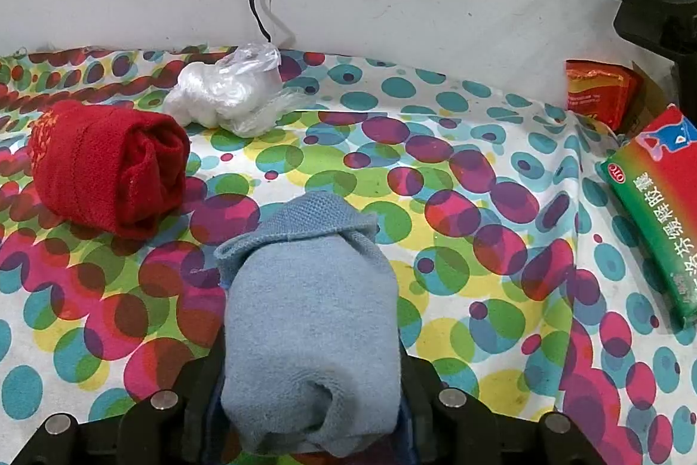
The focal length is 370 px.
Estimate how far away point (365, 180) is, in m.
0.18
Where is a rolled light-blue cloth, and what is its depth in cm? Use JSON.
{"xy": [309, 327], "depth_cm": 8.2}
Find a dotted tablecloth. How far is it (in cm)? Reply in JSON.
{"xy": [8, 345], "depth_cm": 12.1}
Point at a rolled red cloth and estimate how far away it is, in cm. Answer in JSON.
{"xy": [109, 168], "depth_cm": 12.8}
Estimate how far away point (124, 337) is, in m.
0.13
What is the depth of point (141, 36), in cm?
26.6
